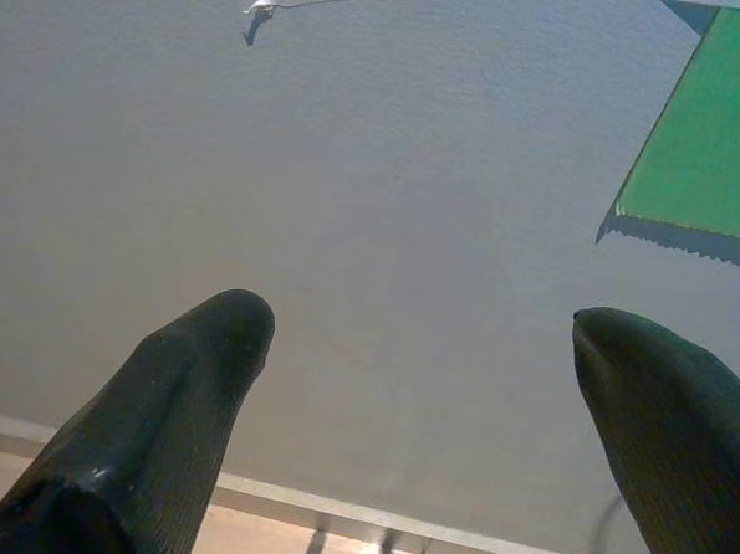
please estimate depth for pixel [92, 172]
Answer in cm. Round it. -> The depth is 35 centimetres.
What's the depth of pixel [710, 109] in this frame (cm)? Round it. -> The depth is 23 centimetres.
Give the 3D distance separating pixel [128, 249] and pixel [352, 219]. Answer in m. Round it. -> It comes to 0.20 metres.
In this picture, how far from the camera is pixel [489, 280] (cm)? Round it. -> Close to 34 centimetres.
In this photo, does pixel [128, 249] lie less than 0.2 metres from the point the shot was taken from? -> No.
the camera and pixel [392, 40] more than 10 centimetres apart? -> Yes.
